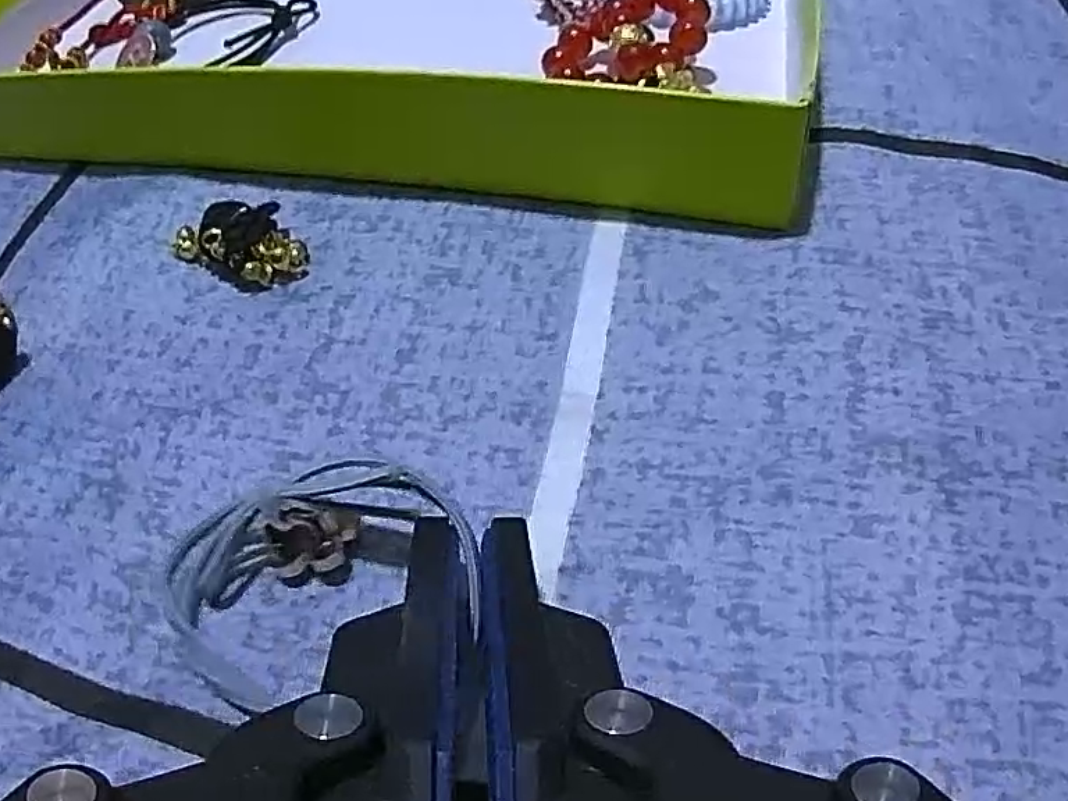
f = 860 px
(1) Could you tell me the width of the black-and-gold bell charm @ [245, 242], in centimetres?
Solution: 2.0 centimetres
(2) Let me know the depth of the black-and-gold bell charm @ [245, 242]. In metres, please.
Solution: 0.186 metres
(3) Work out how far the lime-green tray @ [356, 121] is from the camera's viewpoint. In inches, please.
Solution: 7.5 inches
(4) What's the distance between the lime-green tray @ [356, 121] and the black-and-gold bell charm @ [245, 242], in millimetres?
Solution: 38 millimetres
